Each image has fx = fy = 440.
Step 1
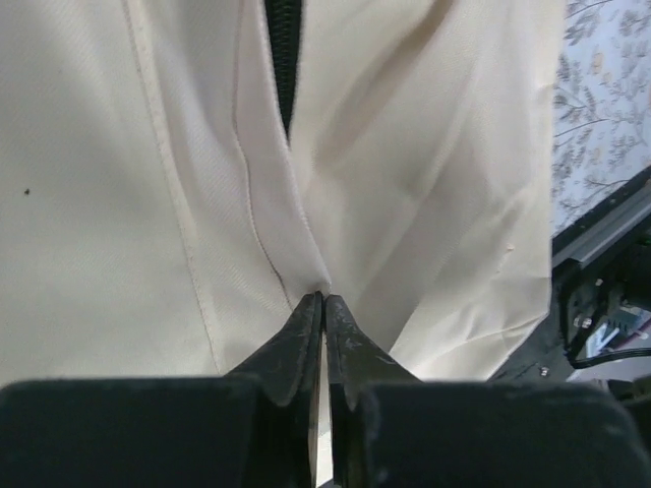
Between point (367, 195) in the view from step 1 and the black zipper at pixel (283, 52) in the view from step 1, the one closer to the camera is the black zipper at pixel (283, 52) in the view from step 1.
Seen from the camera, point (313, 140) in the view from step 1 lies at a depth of 189 mm.
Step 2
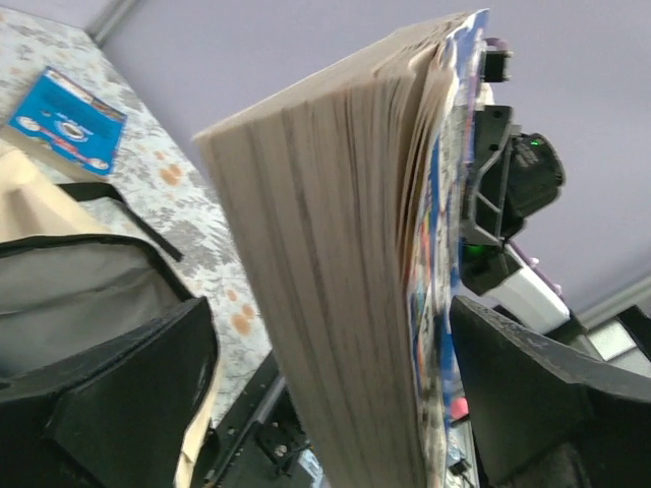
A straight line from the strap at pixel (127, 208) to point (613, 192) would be 807 mm long.
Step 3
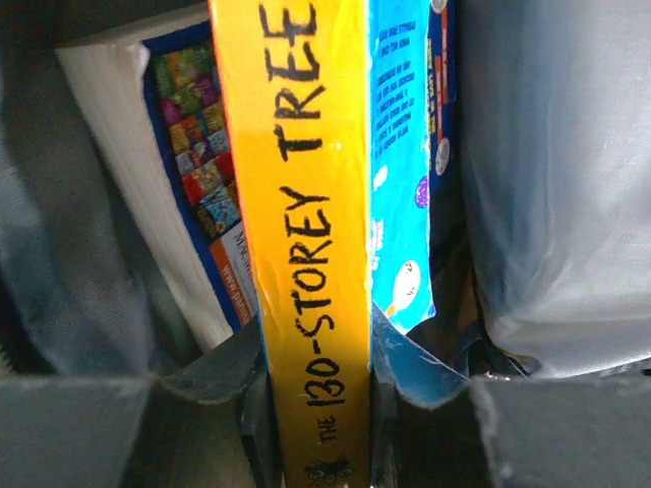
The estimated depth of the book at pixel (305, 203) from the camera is 65 mm.
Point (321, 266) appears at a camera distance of 71 mm.
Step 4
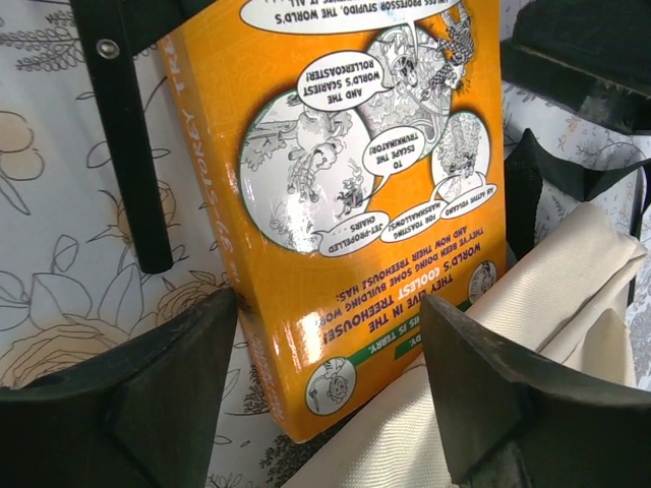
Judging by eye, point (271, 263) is 136 mm from the camera.
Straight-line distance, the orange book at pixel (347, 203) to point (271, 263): 33 mm.
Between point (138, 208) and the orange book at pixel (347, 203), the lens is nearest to point (138, 208).
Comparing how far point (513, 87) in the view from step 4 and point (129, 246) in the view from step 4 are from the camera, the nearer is point (129, 246) in the view from step 4.
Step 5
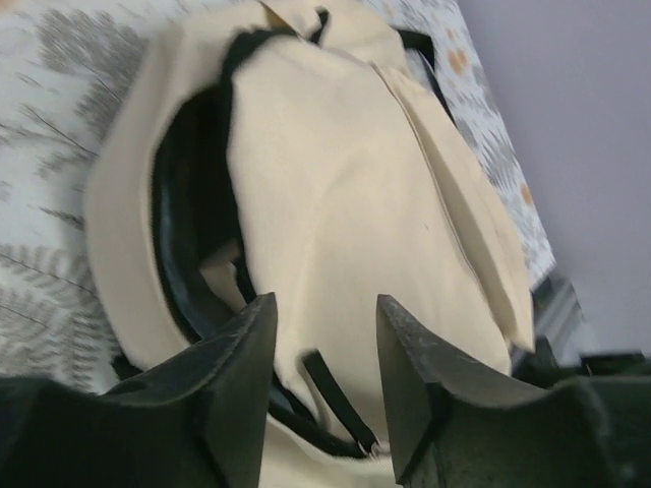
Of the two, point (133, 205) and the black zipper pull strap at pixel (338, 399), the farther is the black zipper pull strap at pixel (338, 399).
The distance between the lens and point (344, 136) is 221 mm.
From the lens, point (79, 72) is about 240 mm away.
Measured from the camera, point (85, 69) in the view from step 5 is 243 mm away.
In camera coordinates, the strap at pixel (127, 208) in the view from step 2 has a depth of 644 mm.
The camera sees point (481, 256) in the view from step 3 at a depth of 261 mm.
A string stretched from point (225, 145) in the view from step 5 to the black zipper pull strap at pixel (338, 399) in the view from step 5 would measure 123 mm.
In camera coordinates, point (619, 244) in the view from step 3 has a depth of 231 mm.
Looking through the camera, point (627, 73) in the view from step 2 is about 712 mm away.
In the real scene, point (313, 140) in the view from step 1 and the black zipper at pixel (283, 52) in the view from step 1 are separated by 38 mm, point to point.
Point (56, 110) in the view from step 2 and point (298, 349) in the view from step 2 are 678 mm apart.
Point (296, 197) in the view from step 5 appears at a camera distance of 187 mm.
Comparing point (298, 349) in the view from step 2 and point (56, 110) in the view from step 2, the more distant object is point (56, 110) in the view from step 2.
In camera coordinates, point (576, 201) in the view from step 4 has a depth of 290 mm.
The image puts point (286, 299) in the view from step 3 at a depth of 73 mm.
